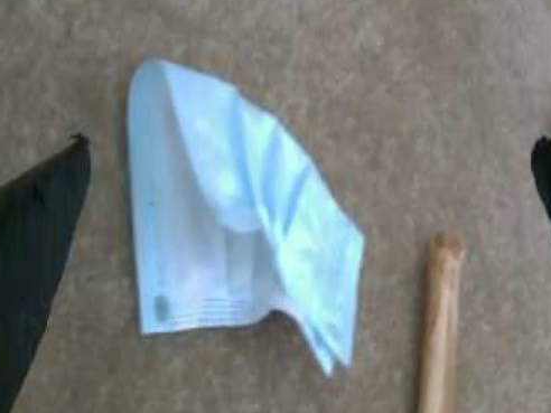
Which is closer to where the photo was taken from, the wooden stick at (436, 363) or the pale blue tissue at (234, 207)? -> the pale blue tissue
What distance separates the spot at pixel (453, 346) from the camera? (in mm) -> 298 millimetres
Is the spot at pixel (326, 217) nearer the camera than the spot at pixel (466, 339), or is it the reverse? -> the spot at pixel (326, 217)
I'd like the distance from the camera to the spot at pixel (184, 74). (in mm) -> 232 millimetres
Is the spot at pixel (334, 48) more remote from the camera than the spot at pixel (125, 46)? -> yes
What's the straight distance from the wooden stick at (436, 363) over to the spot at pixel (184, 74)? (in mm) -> 173 millimetres
